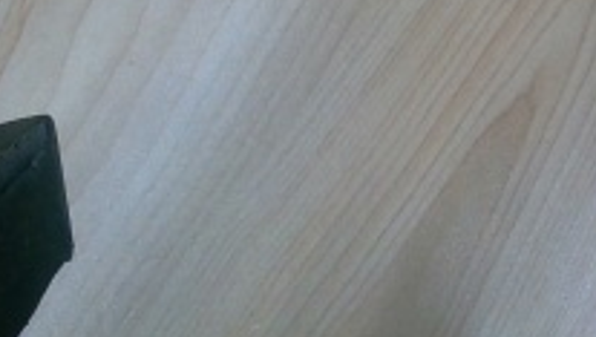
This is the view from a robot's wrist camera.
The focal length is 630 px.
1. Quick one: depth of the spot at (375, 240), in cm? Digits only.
15.6
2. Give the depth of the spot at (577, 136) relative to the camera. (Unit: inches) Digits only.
6.5
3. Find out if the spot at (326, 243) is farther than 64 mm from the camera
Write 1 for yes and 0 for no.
1
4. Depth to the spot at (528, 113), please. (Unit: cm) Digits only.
16.7
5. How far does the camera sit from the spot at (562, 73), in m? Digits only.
0.171
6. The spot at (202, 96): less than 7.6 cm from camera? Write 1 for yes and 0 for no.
0
